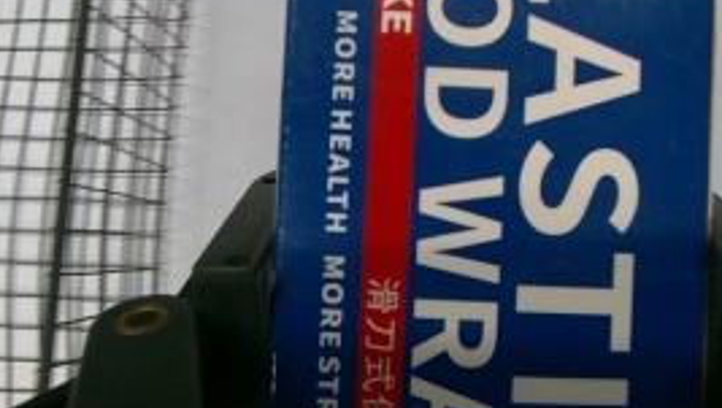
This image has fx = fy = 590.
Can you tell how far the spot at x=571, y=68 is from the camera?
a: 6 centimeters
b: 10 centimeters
a
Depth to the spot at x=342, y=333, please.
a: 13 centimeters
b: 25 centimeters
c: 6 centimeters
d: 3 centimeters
c
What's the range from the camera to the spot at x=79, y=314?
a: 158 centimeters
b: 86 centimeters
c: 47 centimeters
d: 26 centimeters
d
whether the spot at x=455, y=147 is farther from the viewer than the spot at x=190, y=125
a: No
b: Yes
a
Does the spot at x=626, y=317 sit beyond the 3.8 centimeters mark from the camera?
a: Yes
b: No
a
